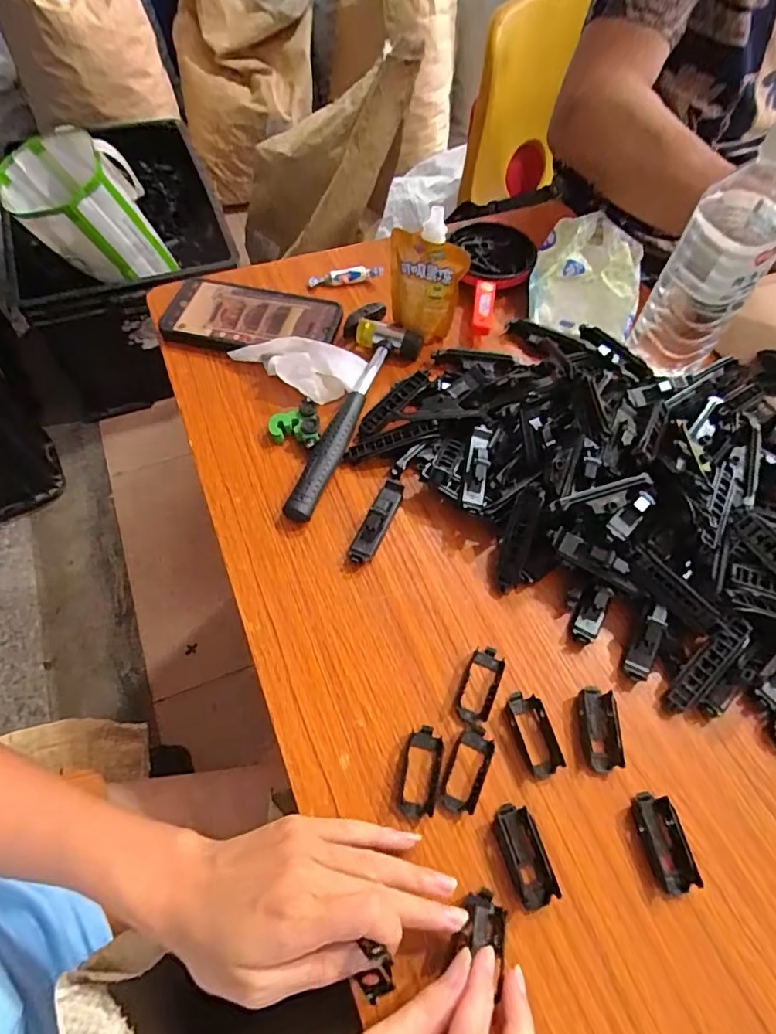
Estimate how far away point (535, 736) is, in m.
0.338
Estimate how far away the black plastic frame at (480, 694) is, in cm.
35.5
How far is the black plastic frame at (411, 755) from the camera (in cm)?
32.7
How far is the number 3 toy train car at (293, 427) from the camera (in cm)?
44.5
